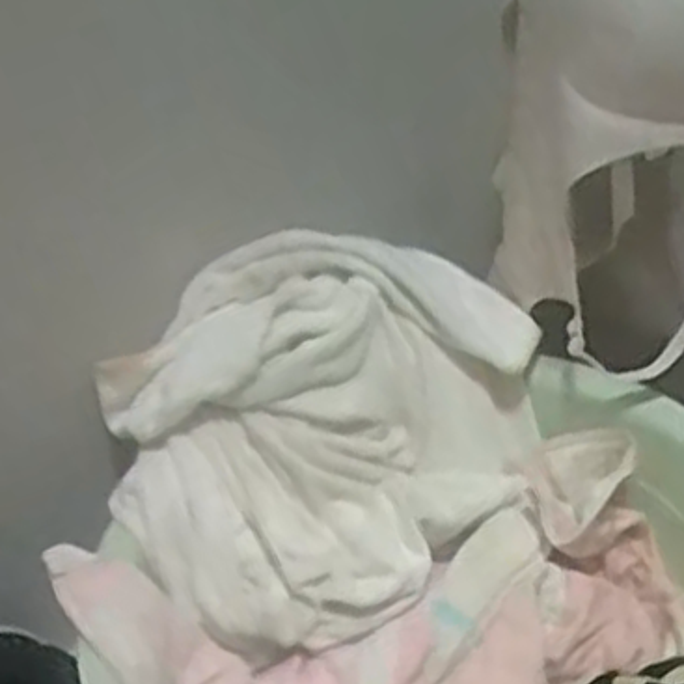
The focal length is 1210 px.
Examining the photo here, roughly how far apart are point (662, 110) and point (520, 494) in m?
0.293

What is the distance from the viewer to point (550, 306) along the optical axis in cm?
91.5

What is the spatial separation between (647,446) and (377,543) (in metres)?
0.217

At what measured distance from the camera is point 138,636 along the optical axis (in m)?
0.772

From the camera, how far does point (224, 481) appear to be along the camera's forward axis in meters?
0.842

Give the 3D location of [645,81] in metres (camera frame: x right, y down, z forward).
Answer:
(0.180, -0.153, 0.715)

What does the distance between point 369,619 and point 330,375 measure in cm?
17.6

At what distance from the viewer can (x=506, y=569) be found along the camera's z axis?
845mm

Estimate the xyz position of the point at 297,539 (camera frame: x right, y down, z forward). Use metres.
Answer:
(-0.031, 0.137, 0.838)

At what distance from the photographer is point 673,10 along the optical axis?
694 mm

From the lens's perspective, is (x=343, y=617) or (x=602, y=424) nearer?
(x=343, y=617)

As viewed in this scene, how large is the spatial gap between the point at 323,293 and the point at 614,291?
31.2 centimetres

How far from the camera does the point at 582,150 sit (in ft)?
2.498

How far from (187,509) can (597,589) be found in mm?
296

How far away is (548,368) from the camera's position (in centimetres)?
93.8

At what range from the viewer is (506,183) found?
2.910ft

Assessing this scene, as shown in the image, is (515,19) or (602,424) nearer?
(515,19)

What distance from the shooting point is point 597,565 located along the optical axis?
0.897 metres

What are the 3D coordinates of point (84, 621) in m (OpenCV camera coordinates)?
(-0.161, 0.176, 0.769)

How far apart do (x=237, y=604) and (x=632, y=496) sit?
30.2 cm

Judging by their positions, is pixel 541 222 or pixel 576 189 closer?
pixel 576 189
